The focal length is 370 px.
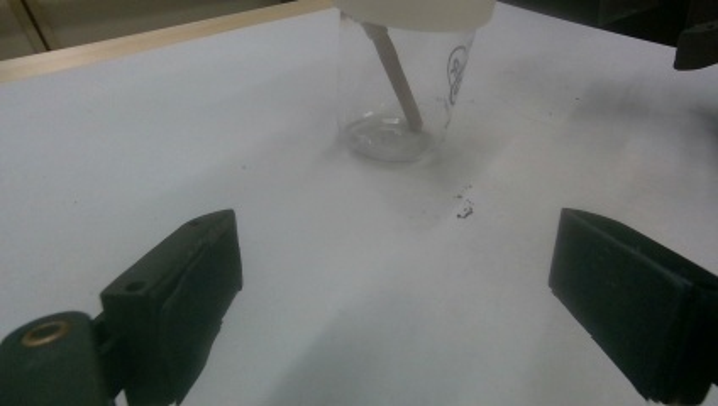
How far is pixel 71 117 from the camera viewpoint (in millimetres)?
240

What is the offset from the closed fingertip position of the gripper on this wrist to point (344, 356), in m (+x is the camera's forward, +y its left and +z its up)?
(0.029, 0.015, -0.052)

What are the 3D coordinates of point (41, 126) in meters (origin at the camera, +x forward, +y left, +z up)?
(0.231, 0.201, 0.049)

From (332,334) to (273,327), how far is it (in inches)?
0.95

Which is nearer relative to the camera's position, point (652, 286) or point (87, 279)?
point (652, 286)

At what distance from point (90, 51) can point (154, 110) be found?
0.609ft

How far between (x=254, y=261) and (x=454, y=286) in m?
0.093

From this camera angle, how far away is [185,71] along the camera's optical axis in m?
0.298

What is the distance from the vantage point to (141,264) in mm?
67

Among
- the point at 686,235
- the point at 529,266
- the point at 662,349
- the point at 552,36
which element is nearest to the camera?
the point at 662,349

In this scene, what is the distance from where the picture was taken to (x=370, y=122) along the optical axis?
21.2 cm

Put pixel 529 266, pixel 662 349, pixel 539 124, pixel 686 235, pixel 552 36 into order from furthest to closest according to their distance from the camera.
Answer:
pixel 552 36 > pixel 539 124 > pixel 686 235 > pixel 529 266 > pixel 662 349

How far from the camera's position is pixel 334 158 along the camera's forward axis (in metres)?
0.232

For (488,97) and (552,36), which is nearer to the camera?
(488,97)

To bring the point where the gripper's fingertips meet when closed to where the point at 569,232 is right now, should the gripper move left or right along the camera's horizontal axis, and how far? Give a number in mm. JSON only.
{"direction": "right", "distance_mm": 40}

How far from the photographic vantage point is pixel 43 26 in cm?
109.7

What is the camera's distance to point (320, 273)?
0.169 metres

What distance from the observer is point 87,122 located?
0.238 metres

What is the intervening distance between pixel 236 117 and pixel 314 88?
71 mm

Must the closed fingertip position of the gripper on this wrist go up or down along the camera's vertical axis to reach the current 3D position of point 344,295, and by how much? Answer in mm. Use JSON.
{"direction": "down", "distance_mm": 33}

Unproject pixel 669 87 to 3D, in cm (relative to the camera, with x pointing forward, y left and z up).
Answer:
(35.2, -30.0, 11.2)

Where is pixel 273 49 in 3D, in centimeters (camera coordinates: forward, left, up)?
(34.2, 8.0, 14.3)

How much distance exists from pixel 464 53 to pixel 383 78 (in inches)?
1.73

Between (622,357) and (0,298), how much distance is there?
0.211 m

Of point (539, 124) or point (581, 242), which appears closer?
point (581, 242)

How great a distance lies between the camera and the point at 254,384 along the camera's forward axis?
0.132 metres

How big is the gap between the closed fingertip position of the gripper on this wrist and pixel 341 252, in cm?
6.9
